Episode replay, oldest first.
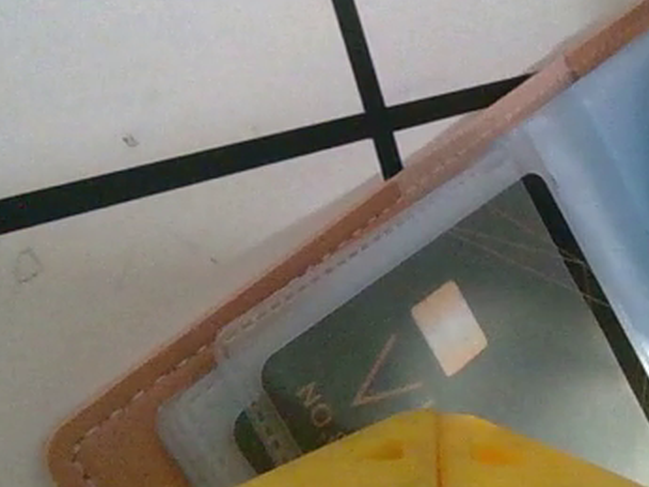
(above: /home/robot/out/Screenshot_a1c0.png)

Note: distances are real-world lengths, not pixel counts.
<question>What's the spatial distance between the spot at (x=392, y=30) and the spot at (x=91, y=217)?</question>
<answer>5.3 cm</answer>
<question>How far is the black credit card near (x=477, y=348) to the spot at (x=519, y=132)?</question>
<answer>3.8 cm</answer>
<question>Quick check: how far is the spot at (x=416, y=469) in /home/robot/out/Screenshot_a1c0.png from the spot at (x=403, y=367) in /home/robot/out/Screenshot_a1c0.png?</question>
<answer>2.4 cm</answer>
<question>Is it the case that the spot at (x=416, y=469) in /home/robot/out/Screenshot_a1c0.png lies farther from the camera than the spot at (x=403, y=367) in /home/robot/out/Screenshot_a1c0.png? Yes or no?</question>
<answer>no</answer>
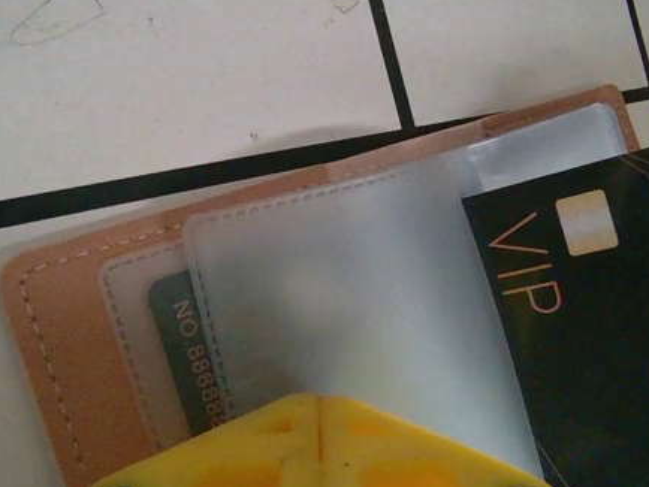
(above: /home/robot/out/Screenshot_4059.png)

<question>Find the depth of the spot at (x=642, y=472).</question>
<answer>11.3 cm</answer>
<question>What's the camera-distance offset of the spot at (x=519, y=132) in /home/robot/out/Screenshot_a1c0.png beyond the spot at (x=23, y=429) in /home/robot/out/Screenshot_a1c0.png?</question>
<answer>3.0 cm</answer>
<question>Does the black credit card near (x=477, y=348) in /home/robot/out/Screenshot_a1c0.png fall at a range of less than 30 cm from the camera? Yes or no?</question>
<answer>yes</answer>
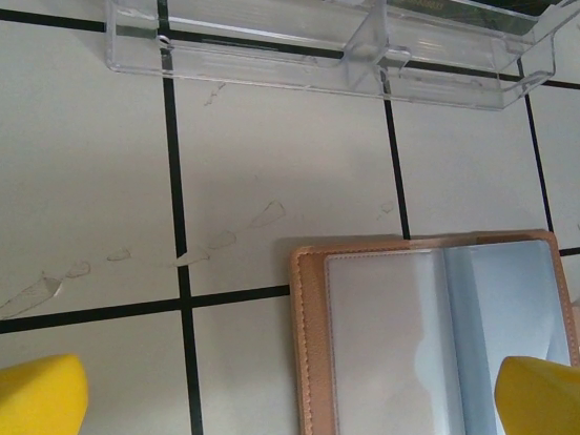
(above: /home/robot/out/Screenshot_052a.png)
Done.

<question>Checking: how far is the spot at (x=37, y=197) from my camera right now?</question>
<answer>13.0 cm</answer>
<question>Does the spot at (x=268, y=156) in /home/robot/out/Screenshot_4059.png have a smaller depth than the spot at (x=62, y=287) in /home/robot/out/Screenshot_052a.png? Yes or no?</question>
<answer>yes</answer>
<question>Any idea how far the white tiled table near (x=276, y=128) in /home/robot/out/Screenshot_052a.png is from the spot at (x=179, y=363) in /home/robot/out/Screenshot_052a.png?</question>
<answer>9.6 cm</answer>
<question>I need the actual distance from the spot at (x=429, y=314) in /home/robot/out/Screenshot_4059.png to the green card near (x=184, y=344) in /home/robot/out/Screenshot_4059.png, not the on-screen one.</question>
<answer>4.6 cm</answer>
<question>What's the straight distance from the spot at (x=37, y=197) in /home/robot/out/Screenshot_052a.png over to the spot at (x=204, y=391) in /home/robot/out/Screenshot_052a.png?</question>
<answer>8.4 cm</answer>
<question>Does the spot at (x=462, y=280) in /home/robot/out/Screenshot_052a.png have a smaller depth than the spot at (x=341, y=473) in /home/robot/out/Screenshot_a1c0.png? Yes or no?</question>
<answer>no</answer>
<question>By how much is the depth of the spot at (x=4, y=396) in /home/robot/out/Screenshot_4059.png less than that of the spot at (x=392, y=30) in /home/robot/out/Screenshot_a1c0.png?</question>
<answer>3.3 cm</answer>
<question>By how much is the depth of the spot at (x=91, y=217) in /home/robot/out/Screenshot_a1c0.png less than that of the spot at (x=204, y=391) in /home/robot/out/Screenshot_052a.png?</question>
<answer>4.7 cm</answer>
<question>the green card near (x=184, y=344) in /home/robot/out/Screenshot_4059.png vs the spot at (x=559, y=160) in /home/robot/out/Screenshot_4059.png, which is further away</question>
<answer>the spot at (x=559, y=160) in /home/robot/out/Screenshot_4059.png</answer>
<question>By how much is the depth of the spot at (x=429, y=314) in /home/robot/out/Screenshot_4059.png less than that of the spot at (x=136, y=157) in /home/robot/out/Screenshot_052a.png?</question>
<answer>3.3 cm</answer>
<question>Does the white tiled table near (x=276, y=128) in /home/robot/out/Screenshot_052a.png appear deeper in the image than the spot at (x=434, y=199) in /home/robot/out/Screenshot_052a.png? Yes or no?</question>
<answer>no</answer>
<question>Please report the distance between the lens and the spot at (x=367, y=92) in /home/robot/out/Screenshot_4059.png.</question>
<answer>12.0 cm</answer>
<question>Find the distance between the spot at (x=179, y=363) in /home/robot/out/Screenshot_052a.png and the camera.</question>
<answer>13.9 cm</answer>
